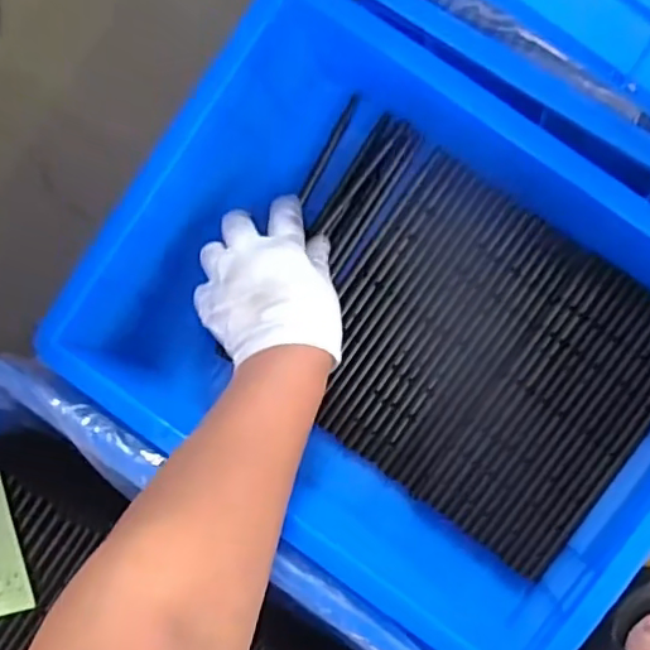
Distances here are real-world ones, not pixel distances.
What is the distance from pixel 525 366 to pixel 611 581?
6.60 inches

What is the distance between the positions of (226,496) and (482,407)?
0.256 m

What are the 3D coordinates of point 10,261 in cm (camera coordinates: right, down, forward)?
(-25.0, -4.6, 61.0)

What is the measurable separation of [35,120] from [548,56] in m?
0.407

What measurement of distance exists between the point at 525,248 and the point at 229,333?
0.228 metres

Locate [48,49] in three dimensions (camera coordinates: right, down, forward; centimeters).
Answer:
(-21.8, -21.6, 62.6)

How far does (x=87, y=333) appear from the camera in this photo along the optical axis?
0.497m

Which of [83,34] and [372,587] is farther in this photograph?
[83,34]

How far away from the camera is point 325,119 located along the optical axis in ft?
1.960

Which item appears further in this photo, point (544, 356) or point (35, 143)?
point (35, 143)

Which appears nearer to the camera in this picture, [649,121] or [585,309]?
[649,121]

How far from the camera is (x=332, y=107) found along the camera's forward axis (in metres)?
0.594

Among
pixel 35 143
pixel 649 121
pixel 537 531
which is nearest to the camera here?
pixel 649 121

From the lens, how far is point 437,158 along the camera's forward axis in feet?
1.821

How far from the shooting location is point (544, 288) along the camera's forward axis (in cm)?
52.6

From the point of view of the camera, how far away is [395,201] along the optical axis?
1.825ft

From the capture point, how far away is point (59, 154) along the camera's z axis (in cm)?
63.4

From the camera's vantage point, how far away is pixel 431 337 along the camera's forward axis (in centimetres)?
54.1

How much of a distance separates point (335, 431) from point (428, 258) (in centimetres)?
15.1

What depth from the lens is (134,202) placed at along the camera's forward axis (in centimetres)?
48.3

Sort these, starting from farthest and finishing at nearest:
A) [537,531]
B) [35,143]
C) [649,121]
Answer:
[35,143]
[537,531]
[649,121]

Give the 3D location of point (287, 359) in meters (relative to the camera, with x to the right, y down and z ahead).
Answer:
(-0.021, 0.022, 0.422)

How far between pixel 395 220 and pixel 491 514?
9.27 inches
